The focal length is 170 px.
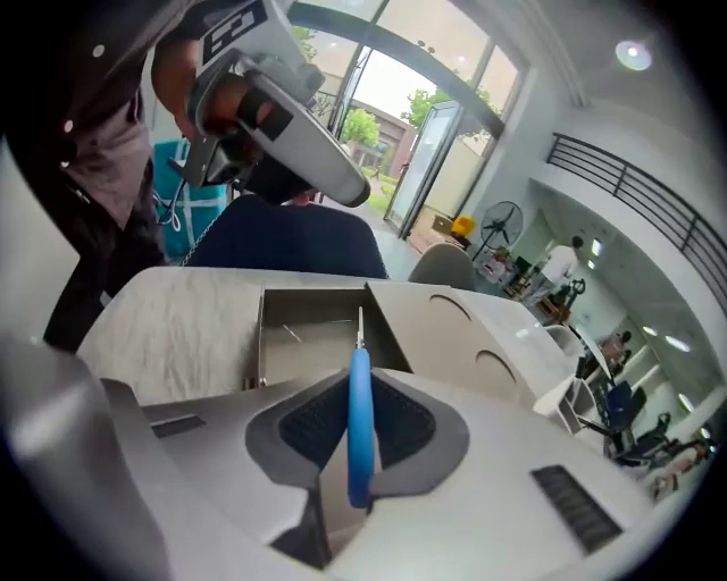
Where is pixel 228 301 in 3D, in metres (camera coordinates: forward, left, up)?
(0.183, 0.171, -0.017)

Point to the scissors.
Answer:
[359, 420]

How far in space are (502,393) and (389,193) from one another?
3310mm

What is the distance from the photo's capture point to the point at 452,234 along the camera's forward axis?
276.0 cm

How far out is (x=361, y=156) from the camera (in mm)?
2299

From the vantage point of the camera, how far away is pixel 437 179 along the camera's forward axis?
236.7 centimetres

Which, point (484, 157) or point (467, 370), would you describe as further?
point (484, 157)

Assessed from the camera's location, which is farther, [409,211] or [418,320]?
[409,211]

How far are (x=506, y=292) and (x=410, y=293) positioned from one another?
469.7 cm

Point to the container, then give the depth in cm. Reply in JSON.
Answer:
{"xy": [306, 335], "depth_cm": 19.3}

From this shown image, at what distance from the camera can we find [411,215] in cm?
258.1

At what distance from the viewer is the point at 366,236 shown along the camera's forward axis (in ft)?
1.080

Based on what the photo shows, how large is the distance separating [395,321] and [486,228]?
9.187ft

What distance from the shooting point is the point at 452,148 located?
203.0cm

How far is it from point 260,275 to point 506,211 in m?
2.972

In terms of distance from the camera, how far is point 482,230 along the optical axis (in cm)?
218.4

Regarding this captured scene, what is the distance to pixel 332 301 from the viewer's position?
20.6cm

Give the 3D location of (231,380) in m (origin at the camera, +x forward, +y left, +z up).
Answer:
(0.125, 0.125, -0.087)

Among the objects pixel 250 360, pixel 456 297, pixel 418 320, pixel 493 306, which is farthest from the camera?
pixel 493 306
